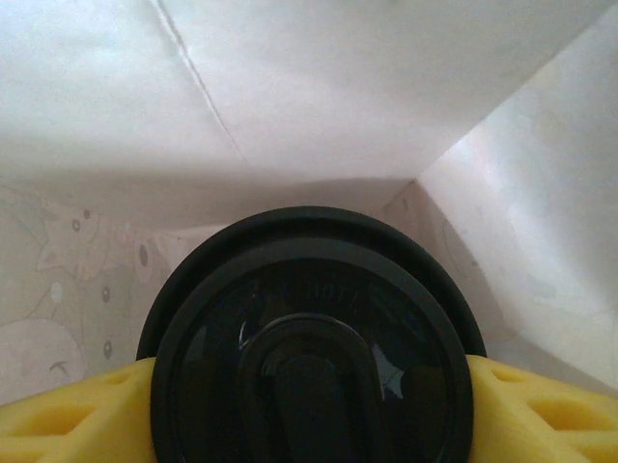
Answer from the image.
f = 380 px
Quick one: depth of the takeout coffee at pixel <309, 328> in cm? Format: JSON
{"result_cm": 7.8}
What's the camera depth reading for the spot at pixel <164, 389> in cm? Format: JSON
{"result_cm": 7.6}
Find the distance between the spot at pixel <501, 447> and the camera. In cm, please. Format: JSON
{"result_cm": 7.0}
